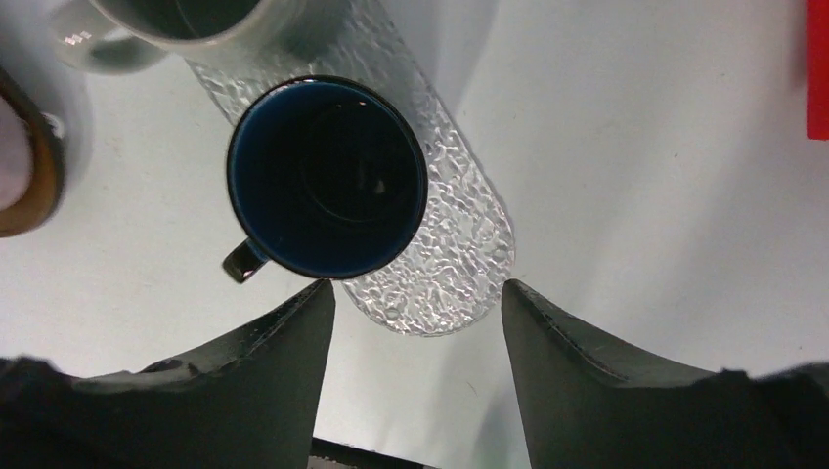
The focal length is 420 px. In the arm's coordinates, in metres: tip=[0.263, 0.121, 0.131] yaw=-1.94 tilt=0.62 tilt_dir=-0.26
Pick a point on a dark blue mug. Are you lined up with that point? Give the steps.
Dark blue mug: pixel (329, 181)
Going straight down, the gripper lands at: (433, 209)
Error right in the picture ≈ -0.062 m
Error up in the picture ≈ 0.020 m
Picture right, in the arm's axes = (cos(yaw), sin(yaw)) = (cos(-1.94), sin(-1.94)) = (-0.361, -0.933)
Picture up, in the arm's axes = (-sin(yaw), cos(yaw)) = (0.933, -0.361)
Move = error right * picture right + error up * picture up = -0.062 * (-0.361, -0.933) + 0.020 * (0.933, -0.361) = (0.041, 0.051) m
New position = tip + move = (0.263, 0.121) + (0.041, 0.051) = (0.304, 0.172) m
Length of the move = sqrt(0.041^2 + 0.051^2) = 0.065 m
Lined up (within 0.02 m)? 0.065 >= 0.02, so no
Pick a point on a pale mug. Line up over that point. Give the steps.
Pale mug: pixel (239, 36)
Going straight down, the gripper lands at: (433, 209)
Error right in the picture ≈ -0.074 m
Error up in the picture ≈ 0.089 m
Picture right, in the arm's axes = (cos(yaw), sin(yaw)) = (cos(-1.94), sin(-1.94)) = (-0.361, -0.933)
Picture up, in the arm's axes = (-sin(yaw), cos(yaw)) = (0.933, -0.361)
Move = error right * picture right + error up * picture up = -0.074 * (-0.361, -0.933) + 0.089 * (0.933, -0.361) = (0.110, 0.037) m
New position = tip + move = (0.263, 0.121) + (0.110, 0.037) = (0.373, 0.158) m
Length of the move = sqrt(0.110^2 + 0.037^2) = 0.116 m
Lined up already (within 0.02 m)? 0.116 >= 0.02, so no
